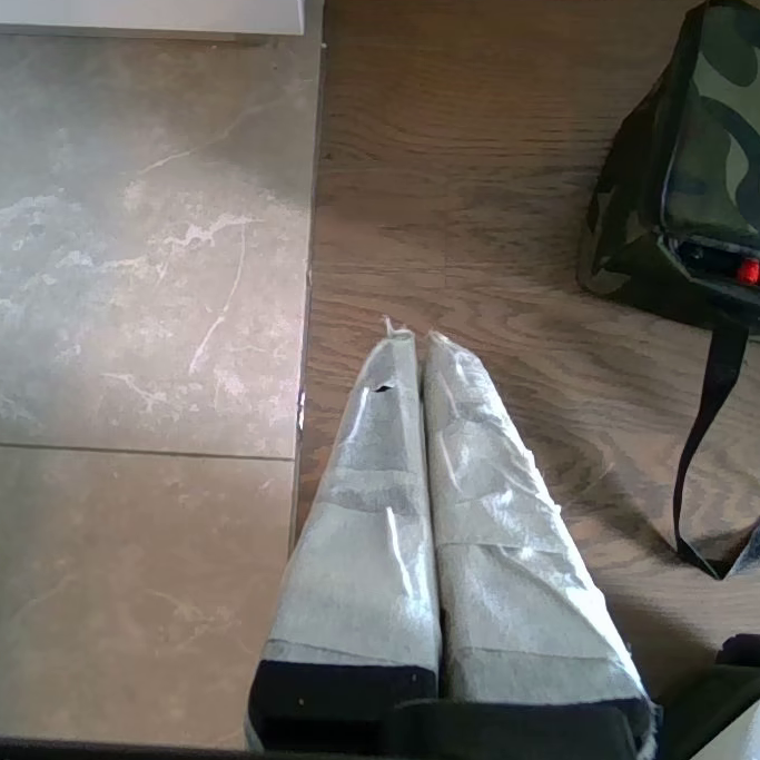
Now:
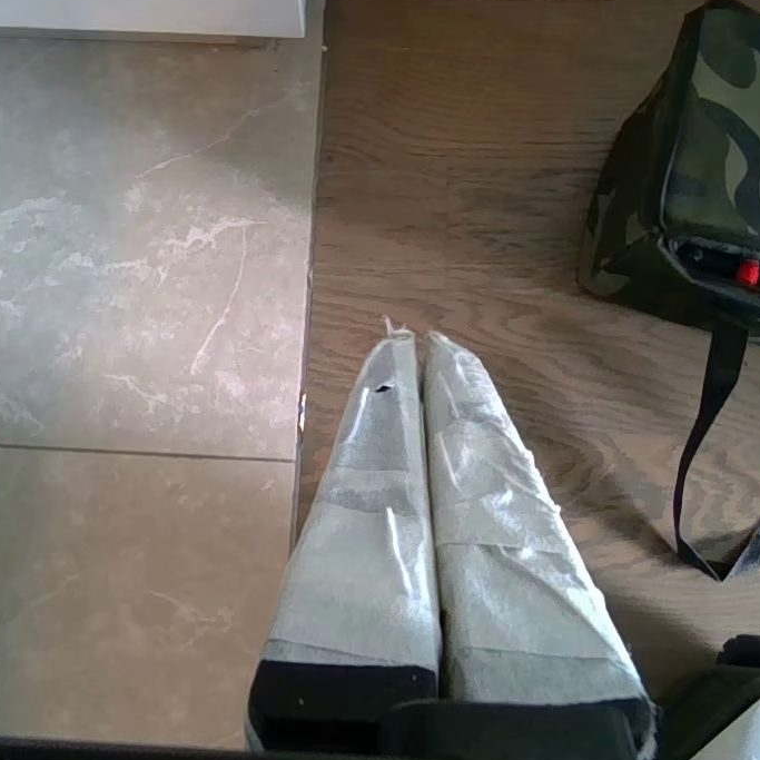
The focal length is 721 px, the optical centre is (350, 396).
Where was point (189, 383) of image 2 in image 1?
[188, 381]
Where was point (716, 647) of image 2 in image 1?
[715, 646]
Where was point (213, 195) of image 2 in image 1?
[211, 193]
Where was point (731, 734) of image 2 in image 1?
[731, 734]
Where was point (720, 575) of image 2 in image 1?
[719, 574]
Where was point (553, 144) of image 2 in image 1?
[553, 141]
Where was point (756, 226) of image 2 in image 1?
[756, 224]
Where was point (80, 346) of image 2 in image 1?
[79, 345]
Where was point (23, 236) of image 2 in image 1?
[22, 234]
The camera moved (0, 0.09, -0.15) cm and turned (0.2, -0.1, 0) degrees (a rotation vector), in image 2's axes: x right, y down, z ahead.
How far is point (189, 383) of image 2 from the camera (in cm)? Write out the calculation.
Match in image 1: (188, 381)
Lens distortion: small
Without the rotation = (188, 381) rotated by (-0.2, 0.1, 0) degrees = (189, 384)
Disparity in y = 384 - 383 = 1 px, too small to triangulate
Depth by eye ≈ 66.9 cm
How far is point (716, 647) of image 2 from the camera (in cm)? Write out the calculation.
Match in image 1: (715, 646)
Lens distortion: small
Without the rotation = (715, 646) rotated by (-0.2, 0.1, 0) degrees = (717, 649)
Disparity in y = 649 - 647 = 2 px, too small to triangulate
Depth by eye ≈ 62.8 cm
